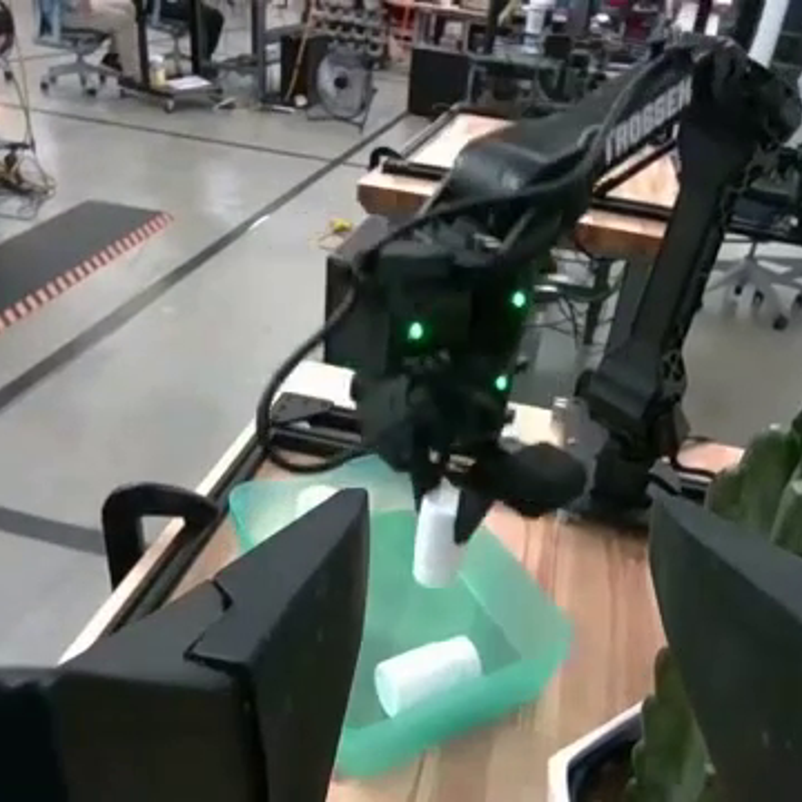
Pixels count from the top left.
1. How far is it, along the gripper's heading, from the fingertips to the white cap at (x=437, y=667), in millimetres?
328mm ahead.
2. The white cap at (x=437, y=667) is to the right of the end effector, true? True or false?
False
